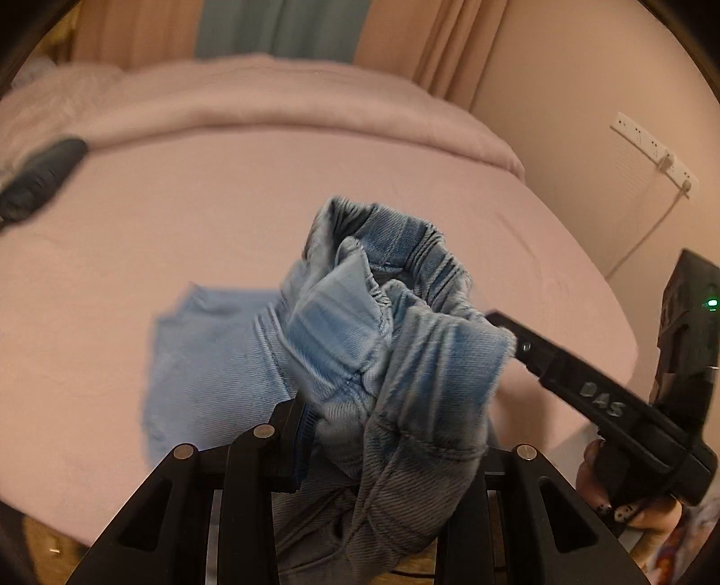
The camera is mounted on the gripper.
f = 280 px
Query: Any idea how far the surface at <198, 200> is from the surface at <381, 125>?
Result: About 17.4 inches, straight-line.
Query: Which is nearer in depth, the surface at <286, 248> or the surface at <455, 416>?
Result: the surface at <455, 416>
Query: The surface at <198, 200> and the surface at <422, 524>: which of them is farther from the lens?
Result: The surface at <198, 200>, it's more distant.
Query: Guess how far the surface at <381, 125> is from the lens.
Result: Around 20.8 inches.
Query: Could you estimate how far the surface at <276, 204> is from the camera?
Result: 12.3 inches or so.
